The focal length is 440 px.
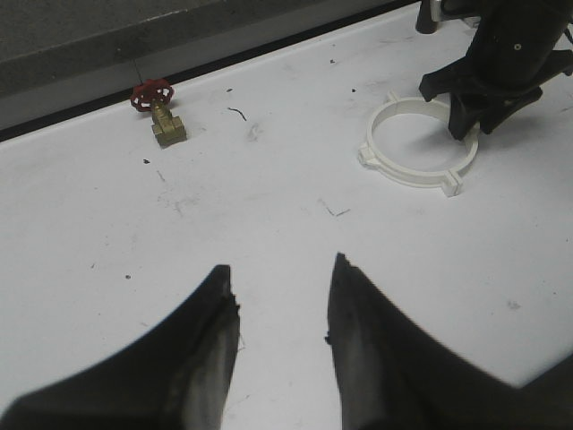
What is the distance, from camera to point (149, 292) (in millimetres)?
403

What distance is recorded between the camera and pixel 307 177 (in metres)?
0.478

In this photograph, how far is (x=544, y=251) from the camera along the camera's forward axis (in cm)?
41.6

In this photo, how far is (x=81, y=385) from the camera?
0.064 metres

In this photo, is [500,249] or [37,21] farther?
[37,21]

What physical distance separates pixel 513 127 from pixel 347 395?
0.498 meters

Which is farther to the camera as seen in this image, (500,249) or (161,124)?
(161,124)

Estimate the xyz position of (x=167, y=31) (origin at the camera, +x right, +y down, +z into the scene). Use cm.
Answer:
(-14.0, -19.2, 51.9)

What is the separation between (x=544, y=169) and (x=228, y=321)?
18.55 inches

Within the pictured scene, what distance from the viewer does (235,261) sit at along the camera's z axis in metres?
0.420

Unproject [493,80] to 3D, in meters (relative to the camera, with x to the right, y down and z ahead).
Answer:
(0.186, -0.103, 0.399)

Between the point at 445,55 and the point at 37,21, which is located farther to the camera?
the point at 445,55

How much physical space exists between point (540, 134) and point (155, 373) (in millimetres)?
543

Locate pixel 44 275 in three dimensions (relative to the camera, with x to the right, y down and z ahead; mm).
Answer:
(-228, 75, 416)

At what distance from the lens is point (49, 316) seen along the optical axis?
391 mm

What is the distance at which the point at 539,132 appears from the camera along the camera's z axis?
507 mm

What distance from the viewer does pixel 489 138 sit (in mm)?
505

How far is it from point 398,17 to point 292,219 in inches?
15.34

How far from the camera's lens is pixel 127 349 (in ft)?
0.248

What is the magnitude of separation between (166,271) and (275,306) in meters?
0.109

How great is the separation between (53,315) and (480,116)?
446mm

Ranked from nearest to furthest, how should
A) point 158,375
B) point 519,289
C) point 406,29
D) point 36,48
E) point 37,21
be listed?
point 158,375, point 519,289, point 36,48, point 37,21, point 406,29

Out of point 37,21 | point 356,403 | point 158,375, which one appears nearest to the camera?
point 158,375
